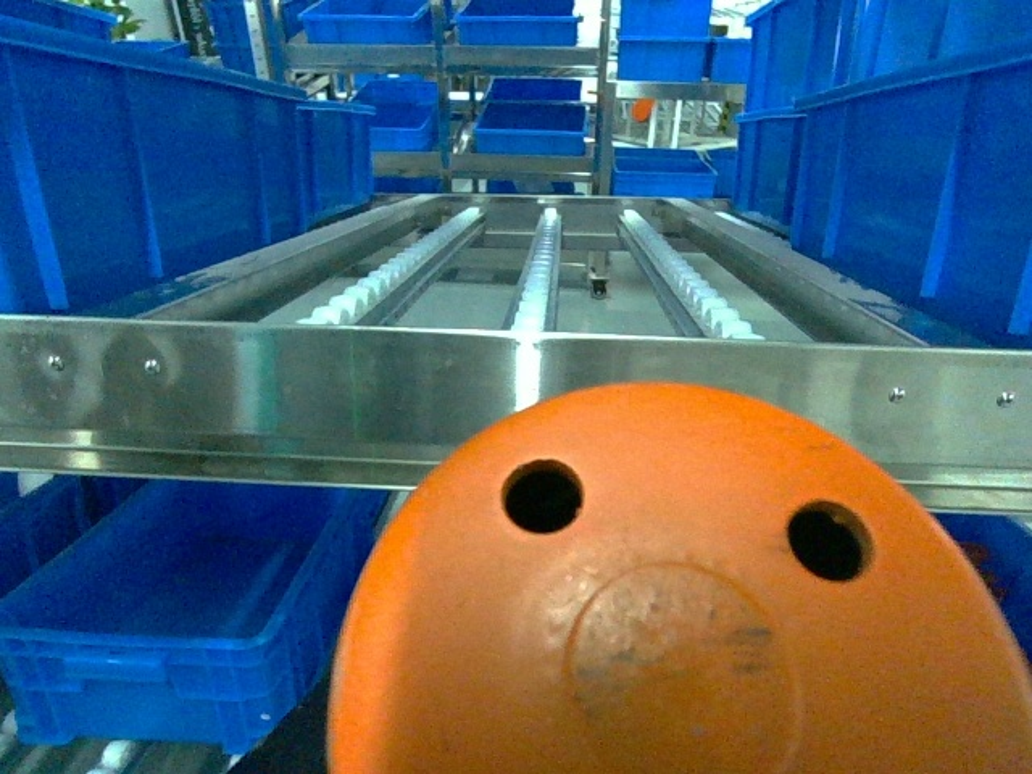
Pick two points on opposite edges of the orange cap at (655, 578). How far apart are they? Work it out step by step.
True size ≈ 6.6 cm
Edges: (362, 578), (977, 578)
Size in pixels = 977 - 362 = 615 px
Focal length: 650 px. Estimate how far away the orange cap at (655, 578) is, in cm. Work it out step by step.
Depth = focal length × true size / size in pixels = 650 × 6.6 / 615 = 7.0 cm
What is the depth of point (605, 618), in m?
0.064
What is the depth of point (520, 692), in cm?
6.1
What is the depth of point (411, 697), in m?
0.062
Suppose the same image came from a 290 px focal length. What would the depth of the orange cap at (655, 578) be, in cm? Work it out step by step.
Depth = focal length × true size / size in pixels = 290 × 6.6 / 615 = 3.1 cm
